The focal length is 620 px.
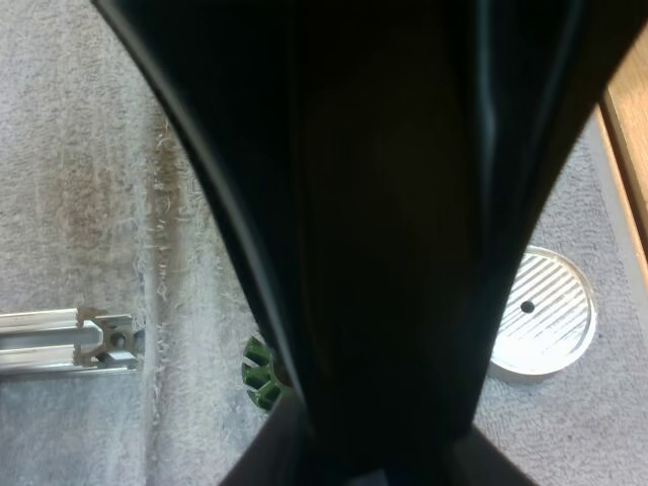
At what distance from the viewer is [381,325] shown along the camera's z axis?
66mm

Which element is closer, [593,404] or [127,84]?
[593,404]

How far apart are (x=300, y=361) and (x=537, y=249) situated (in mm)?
184

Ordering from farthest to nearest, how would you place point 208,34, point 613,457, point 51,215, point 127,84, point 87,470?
1. point 127,84
2. point 51,215
3. point 87,470
4. point 613,457
5. point 208,34

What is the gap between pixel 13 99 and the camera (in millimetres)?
320

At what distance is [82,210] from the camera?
293 mm

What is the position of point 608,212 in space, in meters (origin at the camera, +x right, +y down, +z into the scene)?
(0.115, -0.018, 0.264)

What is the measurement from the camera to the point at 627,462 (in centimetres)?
23.0

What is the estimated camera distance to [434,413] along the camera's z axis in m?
0.07

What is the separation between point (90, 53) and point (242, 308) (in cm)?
16.6

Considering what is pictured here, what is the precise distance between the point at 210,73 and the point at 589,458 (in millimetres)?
228

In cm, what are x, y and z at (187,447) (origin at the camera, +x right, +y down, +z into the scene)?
(-6.0, 7.8, 25.0)

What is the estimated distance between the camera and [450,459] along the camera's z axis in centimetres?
7.4

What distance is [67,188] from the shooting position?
29.8cm

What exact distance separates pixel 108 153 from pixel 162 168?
0.03m

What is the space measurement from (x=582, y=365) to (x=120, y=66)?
26.2cm

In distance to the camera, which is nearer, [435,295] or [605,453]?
[435,295]

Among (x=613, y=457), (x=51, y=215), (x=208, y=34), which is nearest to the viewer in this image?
(x=208, y=34)

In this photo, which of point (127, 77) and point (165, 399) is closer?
point (165, 399)

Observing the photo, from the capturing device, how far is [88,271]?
282 mm

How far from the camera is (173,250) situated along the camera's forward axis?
28.1 centimetres

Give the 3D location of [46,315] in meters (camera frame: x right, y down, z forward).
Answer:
(-0.118, 0.025, 0.253)

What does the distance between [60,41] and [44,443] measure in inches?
8.14
